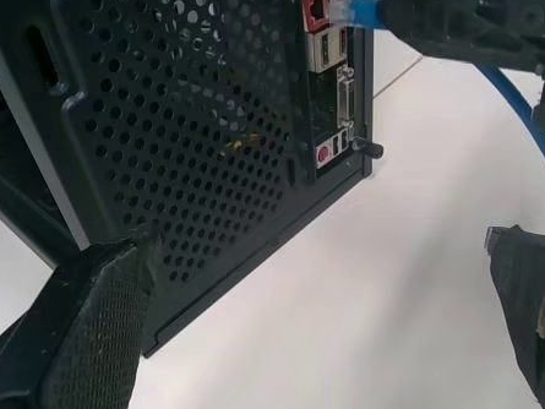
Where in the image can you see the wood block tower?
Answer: No wood block tower in view, so I can't say.
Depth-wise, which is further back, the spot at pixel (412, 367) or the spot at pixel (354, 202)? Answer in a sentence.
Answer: I think the spot at pixel (354, 202).
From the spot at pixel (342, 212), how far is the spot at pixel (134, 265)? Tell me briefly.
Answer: roughly 0.219 metres
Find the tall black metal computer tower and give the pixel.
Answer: (187, 115)
